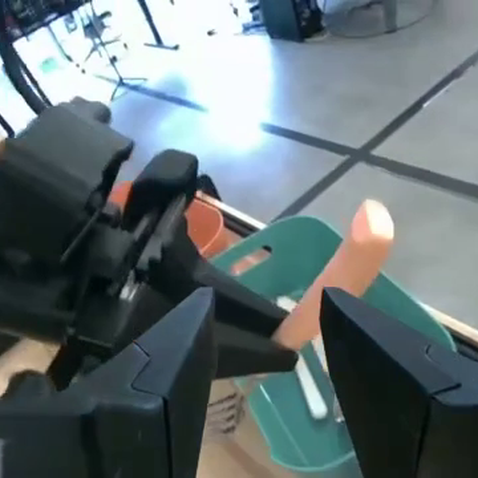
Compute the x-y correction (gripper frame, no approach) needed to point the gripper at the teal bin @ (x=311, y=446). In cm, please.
6.4 cm right / 30.5 cm down
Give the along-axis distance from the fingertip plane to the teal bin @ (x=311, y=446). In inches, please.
9.8 in
